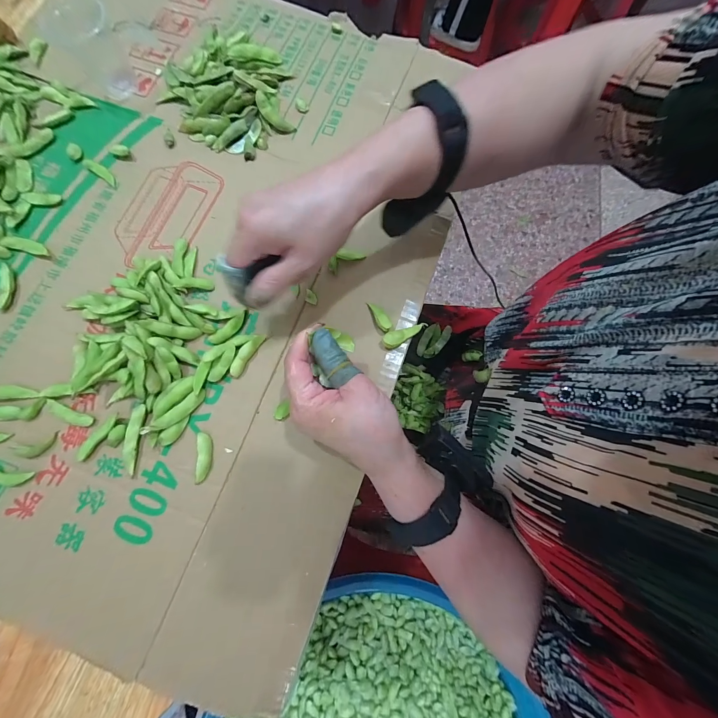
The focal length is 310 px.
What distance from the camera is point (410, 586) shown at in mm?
381

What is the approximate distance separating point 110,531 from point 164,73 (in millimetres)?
503

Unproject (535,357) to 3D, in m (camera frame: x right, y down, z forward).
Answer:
(0.155, -0.001, 0.273)

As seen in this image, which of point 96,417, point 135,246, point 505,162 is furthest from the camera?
point 135,246

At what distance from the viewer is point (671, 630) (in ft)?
0.504

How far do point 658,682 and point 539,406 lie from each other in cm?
16.2

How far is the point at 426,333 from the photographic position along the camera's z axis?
1.707 ft

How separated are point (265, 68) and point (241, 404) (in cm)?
39.7

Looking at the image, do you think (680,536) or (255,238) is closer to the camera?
(680,536)

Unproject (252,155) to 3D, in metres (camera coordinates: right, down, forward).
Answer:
(-0.123, -0.234, 0.358)

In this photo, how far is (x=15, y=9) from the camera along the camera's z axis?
1.367ft

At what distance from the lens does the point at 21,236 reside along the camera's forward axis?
1.085 ft

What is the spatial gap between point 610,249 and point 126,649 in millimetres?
487

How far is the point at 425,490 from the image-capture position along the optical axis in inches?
9.62

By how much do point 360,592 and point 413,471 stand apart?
24.9 cm

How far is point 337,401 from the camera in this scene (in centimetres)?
23.2

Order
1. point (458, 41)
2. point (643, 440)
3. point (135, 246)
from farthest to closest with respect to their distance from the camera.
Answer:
point (458, 41)
point (135, 246)
point (643, 440)

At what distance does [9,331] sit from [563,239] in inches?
55.79

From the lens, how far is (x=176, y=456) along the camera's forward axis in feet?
0.942

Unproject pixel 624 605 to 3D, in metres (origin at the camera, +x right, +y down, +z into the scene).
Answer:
(0.149, 0.139, 0.175)

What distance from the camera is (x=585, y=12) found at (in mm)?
1228

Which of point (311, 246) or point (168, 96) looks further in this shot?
point (168, 96)

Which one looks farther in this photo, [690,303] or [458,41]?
[458,41]
